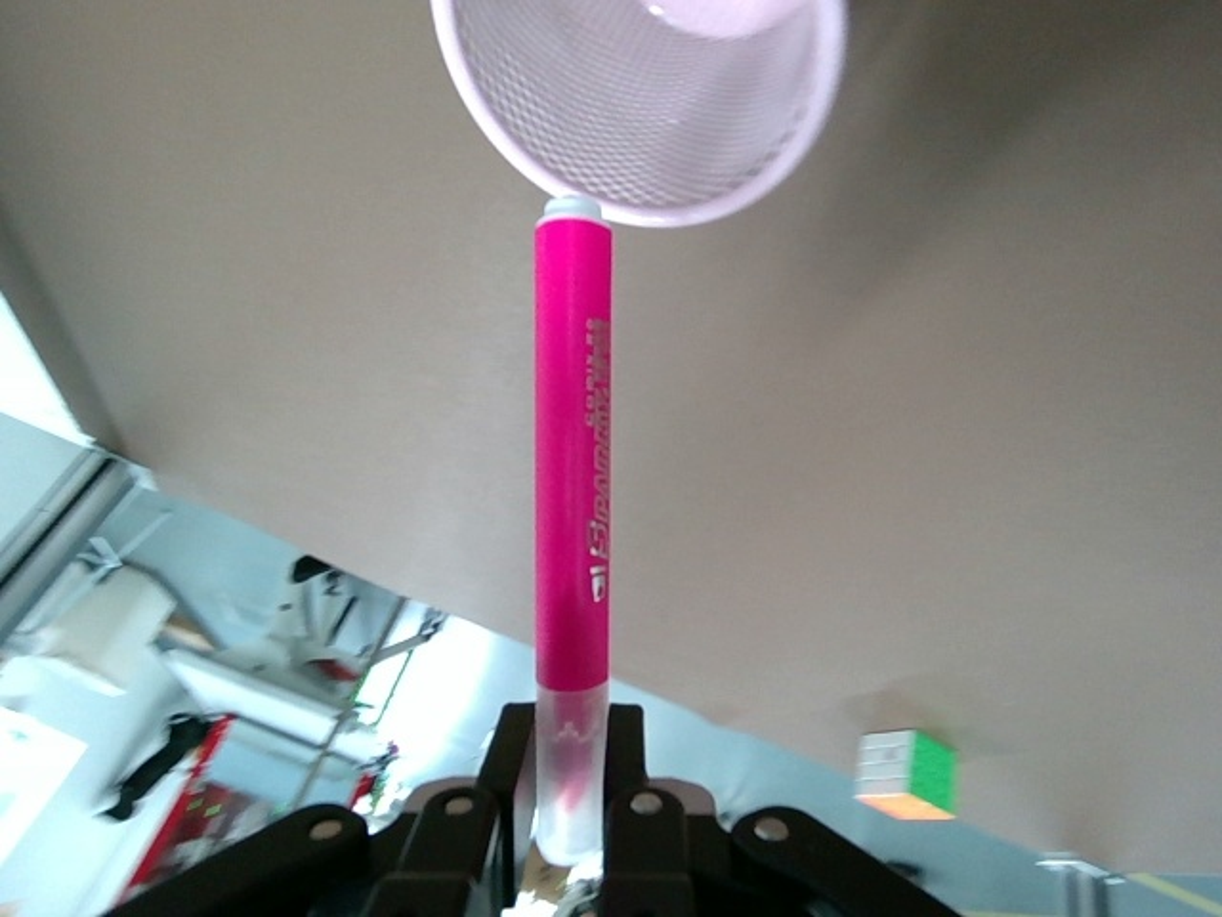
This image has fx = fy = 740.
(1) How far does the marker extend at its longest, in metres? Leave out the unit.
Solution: 0.125
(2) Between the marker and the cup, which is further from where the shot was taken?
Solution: cup
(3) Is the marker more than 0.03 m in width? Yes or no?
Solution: no
